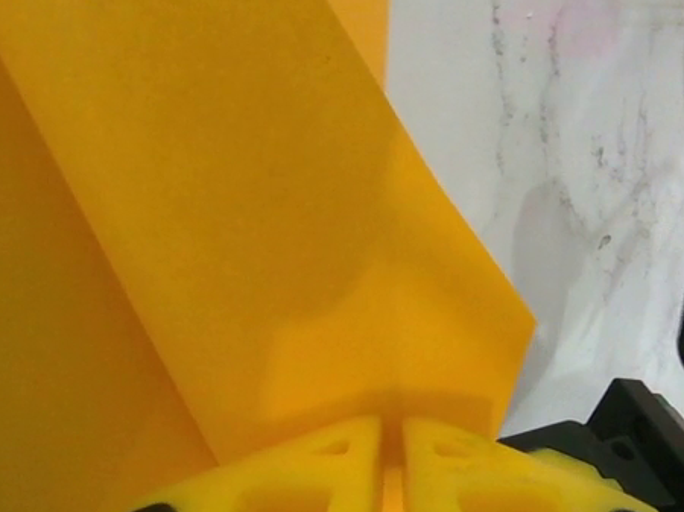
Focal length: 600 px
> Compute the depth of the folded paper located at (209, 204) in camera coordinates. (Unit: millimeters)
75 mm
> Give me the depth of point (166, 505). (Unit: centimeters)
6.5 cm
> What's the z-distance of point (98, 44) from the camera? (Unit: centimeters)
6.4 cm
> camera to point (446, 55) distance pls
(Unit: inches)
4.9 in
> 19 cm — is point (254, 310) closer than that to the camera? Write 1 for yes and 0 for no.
1
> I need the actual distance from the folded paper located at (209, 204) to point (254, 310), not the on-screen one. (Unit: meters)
0.016 m
